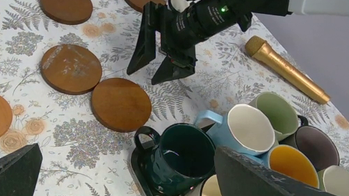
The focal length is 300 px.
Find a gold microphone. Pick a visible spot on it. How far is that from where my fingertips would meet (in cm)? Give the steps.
Where the fingertips would meet: pixel (126, 153), depth: about 14.9 cm
Gold microphone: pixel (286, 71), depth: about 70.8 cm
Ahead = object depth - fingertip depth = 70.8 - 14.9 = 55.9 cm
Right of the fingertips: about 37.4 cm
Down from the fingertips: about -12.3 cm
Distance = sqrt(ahead^2 + right^2 + down^2) = sqrt(55.9^2 + 37.4^2 + (-12.3)^2) = 68.4 cm
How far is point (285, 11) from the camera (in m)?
0.357
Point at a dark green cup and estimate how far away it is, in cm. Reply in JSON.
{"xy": [186, 154], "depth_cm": 48.6}
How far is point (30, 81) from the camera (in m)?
0.508
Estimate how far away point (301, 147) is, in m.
0.511
